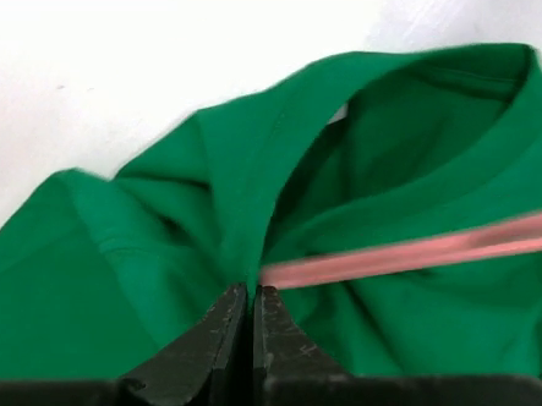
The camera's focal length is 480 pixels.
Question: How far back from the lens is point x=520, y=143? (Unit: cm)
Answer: about 22.2 cm

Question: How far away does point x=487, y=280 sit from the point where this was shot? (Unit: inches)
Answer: about 8.7 in

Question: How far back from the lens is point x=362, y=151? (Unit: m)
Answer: about 0.240 m

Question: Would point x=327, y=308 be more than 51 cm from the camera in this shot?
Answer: no

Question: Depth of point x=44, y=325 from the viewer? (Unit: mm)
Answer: about 237 mm

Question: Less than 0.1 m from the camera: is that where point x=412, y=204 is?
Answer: no

